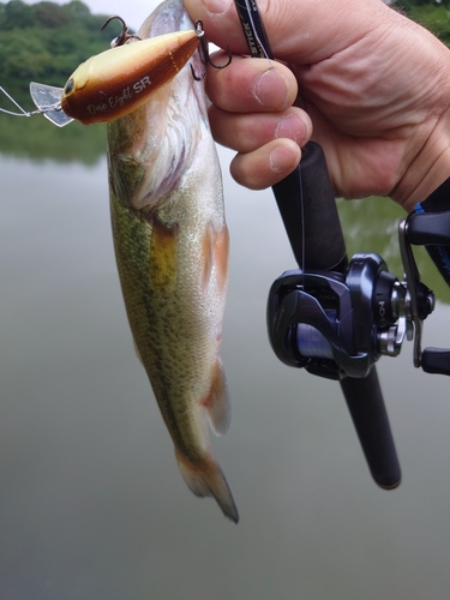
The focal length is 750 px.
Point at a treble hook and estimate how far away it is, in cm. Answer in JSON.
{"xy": [205, 53], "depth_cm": 31.5}
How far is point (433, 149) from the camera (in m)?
0.417
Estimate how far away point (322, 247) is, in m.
0.340
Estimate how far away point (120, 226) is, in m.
0.318
